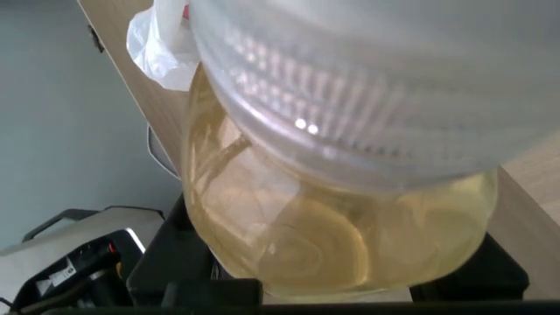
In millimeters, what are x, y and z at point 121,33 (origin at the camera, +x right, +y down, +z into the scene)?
(-263, -205, 472)

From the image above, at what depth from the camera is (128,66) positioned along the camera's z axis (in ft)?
1.463

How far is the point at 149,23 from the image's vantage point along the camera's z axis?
1.336 feet

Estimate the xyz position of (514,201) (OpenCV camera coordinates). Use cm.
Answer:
(35.8, 6.8, 43.4)

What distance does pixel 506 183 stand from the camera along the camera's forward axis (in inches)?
16.90

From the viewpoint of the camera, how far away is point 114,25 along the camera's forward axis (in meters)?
0.480

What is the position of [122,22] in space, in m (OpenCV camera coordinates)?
(-0.268, -0.231, 0.486)

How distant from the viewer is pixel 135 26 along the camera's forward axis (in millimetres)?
395

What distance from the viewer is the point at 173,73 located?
40.8 centimetres

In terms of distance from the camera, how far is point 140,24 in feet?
1.307

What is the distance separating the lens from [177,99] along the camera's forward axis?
43.7cm

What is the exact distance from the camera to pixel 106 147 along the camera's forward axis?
109.2 cm
